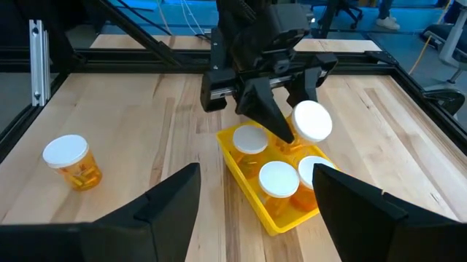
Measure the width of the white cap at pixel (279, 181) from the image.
0.043 m or so.
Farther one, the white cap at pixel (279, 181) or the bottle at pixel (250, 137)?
That's the bottle.
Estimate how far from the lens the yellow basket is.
It's 0.266 m away.
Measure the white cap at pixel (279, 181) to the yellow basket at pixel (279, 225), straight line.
Looks like 0.053 m.
